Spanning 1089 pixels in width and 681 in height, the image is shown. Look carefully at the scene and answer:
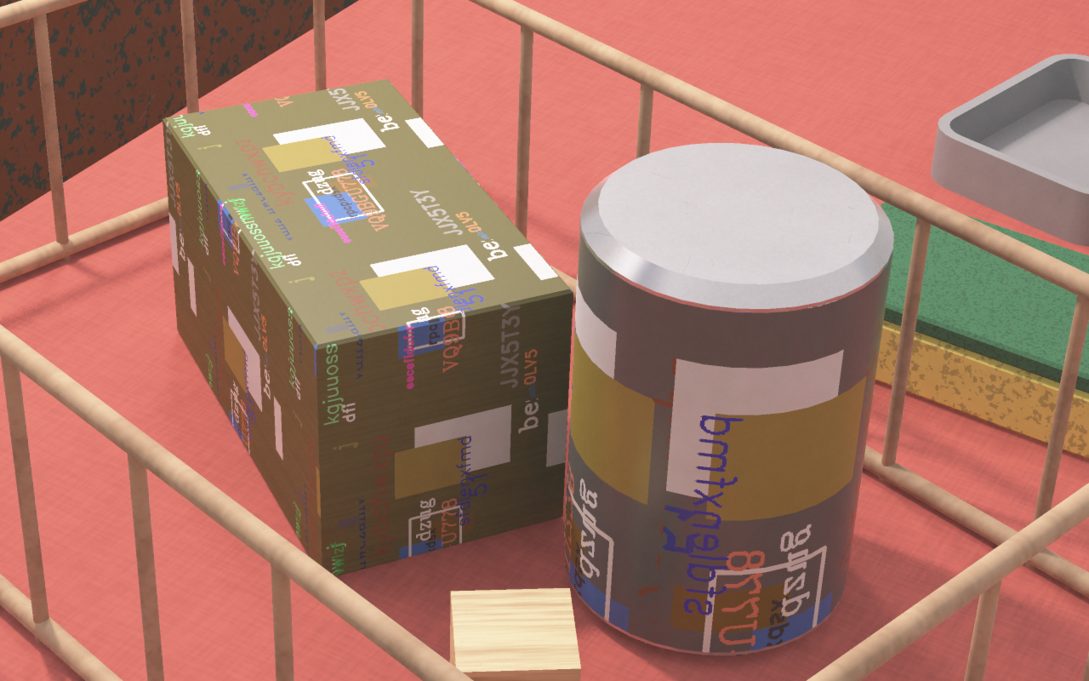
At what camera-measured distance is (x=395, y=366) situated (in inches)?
21.36

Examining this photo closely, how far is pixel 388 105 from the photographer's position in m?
0.635

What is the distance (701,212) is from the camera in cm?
51.5

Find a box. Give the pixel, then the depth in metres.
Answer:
(368, 323), 0.538 metres

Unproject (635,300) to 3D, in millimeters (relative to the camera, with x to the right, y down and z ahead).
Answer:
(21, -9, 498)

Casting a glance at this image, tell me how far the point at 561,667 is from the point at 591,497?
0.053m

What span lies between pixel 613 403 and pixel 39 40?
0.239m

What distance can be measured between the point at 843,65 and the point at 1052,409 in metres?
0.245

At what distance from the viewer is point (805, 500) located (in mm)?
524

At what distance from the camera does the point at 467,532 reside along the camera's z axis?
0.582 m

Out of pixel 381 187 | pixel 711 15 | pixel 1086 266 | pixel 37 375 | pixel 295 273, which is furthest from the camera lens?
pixel 711 15

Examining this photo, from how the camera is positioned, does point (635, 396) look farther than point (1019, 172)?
No

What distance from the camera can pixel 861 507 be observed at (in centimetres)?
60.3

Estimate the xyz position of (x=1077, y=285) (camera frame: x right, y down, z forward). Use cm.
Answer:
(13.0, -1.3, 53.5)

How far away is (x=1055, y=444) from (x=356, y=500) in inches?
7.03

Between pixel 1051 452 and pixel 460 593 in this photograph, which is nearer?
pixel 460 593

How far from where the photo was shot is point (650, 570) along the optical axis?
21.06 inches

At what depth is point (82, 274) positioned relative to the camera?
27.16 inches
